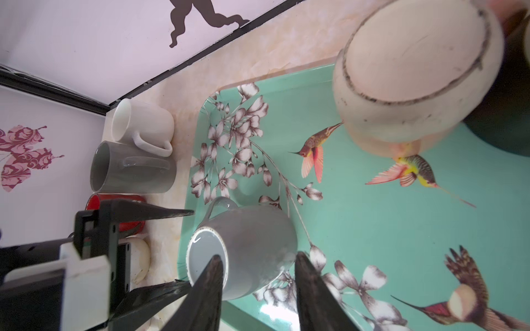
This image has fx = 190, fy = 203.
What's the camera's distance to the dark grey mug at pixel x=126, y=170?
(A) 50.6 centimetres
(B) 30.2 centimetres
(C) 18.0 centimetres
B

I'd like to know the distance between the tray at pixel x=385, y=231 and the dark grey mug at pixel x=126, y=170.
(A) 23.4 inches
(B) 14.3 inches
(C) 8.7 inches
B

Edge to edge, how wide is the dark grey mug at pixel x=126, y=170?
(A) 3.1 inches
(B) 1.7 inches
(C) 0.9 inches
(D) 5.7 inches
A

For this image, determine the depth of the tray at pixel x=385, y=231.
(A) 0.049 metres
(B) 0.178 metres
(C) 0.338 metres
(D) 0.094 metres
B

